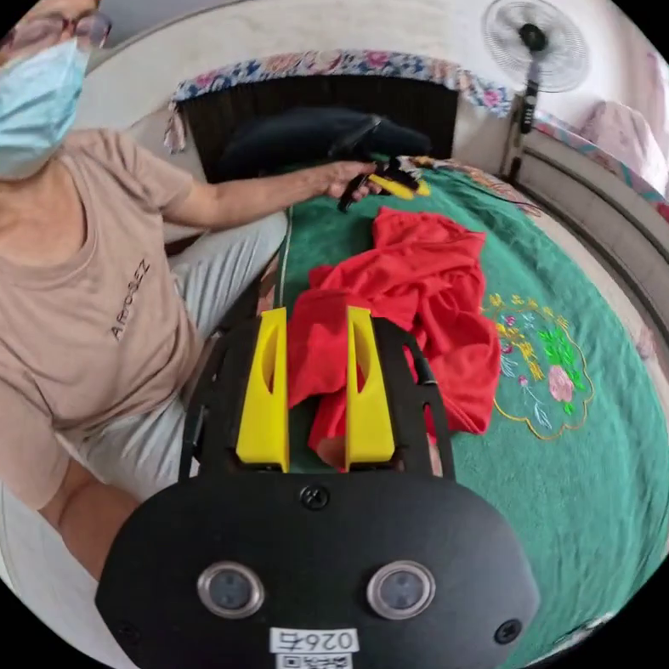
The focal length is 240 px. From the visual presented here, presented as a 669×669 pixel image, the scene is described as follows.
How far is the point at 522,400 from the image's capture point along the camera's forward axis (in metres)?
0.35

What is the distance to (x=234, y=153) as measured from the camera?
0.65 metres

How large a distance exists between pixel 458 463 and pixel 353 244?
0.55 meters

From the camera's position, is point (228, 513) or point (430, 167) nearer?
point (228, 513)

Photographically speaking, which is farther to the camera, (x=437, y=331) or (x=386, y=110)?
(x=386, y=110)

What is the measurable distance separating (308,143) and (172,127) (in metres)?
0.94

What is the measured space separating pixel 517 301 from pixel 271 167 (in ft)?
2.91

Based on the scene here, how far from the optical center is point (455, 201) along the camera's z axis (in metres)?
0.81

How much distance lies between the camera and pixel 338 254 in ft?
1.92

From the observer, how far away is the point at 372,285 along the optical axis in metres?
0.45

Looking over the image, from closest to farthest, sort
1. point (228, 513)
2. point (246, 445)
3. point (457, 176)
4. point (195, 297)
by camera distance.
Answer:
point (228, 513), point (246, 445), point (195, 297), point (457, 176)

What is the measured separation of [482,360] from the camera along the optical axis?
36.5 cm

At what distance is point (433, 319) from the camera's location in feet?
1.42

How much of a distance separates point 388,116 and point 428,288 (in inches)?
49.27

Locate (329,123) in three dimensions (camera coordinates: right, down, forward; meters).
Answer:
(-0.010, -0.707, 0.614)

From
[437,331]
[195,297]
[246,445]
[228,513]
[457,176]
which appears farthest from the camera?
[457,176]

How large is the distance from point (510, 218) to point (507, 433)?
30.80 inches

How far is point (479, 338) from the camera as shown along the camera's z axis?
1.276 ft

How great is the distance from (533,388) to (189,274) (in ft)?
2.70

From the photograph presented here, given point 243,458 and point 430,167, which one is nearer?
point 243,458

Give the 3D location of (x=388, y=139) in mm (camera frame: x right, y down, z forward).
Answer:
(194, -654, 635)

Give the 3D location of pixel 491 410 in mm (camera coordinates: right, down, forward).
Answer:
(266, 132, 347)

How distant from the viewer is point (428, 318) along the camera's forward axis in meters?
0.43
